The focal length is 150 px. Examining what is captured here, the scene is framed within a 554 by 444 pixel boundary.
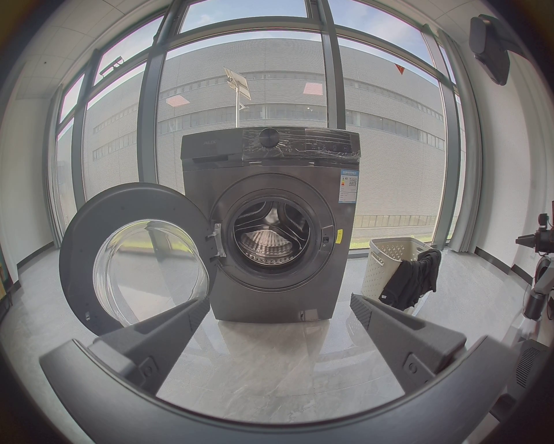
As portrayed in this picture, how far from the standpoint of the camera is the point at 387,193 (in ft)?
3.654

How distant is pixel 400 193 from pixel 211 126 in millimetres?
1702

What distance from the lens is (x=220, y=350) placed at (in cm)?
51.5

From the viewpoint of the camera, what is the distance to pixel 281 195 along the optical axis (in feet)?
1.560

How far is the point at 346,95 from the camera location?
2.737 feet

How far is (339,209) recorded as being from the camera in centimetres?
48.5

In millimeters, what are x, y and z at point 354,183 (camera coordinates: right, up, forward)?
(261, 127, 460)

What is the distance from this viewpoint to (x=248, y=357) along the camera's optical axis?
1.623 ft

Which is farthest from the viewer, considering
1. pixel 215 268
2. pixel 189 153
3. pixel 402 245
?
pixel 402 245

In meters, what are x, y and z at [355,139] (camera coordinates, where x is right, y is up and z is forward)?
(0.257, 0.268, 0.415)

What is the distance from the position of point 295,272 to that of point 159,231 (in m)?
0.475

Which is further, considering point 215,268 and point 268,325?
point 268,325

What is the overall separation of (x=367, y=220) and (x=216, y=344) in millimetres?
1386

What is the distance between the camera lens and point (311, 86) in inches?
33.78

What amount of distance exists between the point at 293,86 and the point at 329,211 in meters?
1.023

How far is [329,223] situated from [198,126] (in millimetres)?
1174

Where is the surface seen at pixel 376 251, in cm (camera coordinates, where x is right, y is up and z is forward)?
(51.9, -15.5, 68.0)

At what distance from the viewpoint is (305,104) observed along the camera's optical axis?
0.905 meters

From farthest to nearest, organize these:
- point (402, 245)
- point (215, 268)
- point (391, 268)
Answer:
point (402, 245) > point (391, 268) > point (215, 268)

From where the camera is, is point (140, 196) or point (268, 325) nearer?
point (140, 196)

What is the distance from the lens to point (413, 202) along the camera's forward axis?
1.141 m

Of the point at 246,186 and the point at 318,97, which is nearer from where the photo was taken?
the point at 246,186

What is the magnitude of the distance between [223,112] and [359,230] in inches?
58.20
